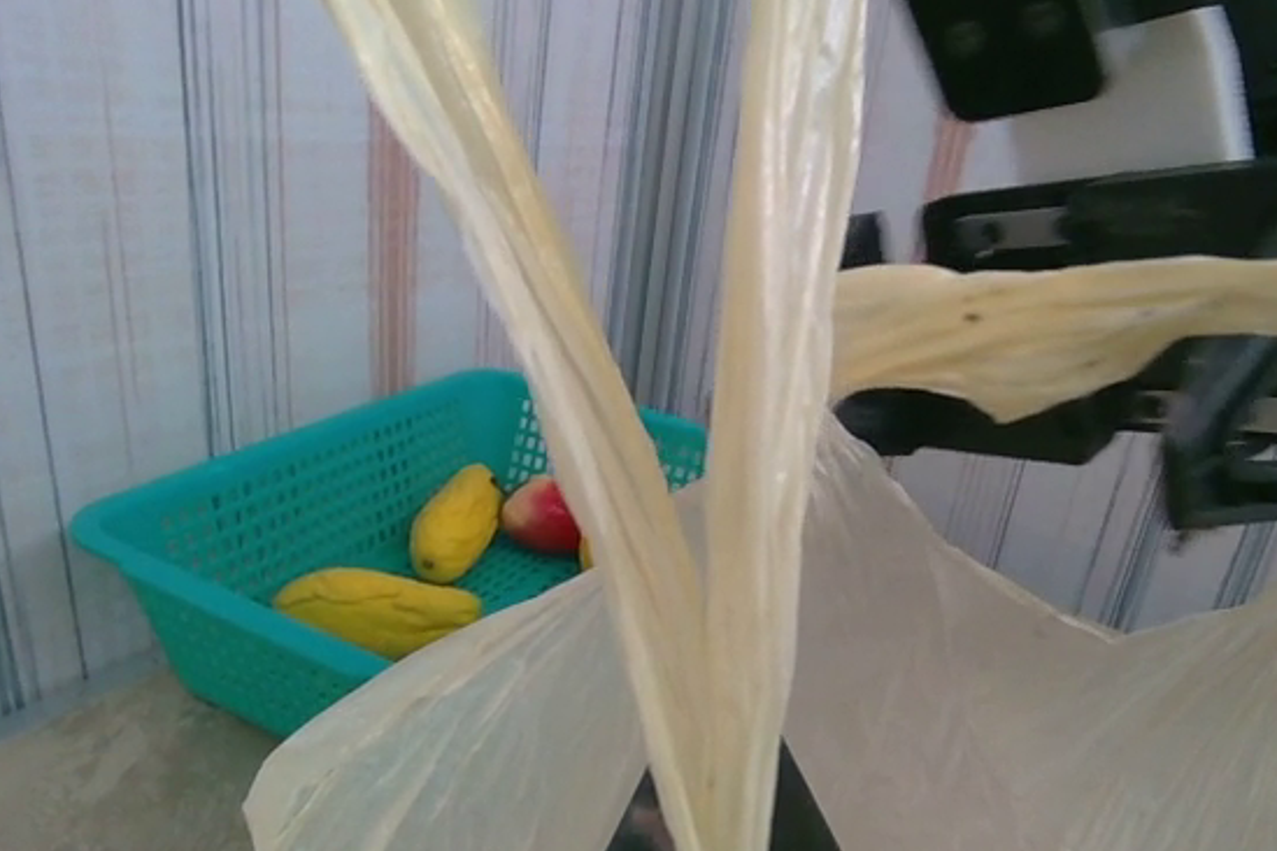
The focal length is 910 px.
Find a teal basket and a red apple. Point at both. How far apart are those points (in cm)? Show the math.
Teal basket: pixel (210, 540), depth ≈ 50.3 cm
Red apple: pixel (540, 524), depth ≈ 64.6 cm
Offset in the image plane ≈ 16.0 cm
Depth offset = 64.6 - 50.3 = 14.3 cm
Total distance = √(offset in the image plane² + depth offset²) = √(16.0² + 14.3²) = 21.5 cm
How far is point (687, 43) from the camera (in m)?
0.796
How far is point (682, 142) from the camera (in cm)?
82.4
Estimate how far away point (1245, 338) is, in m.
0.136
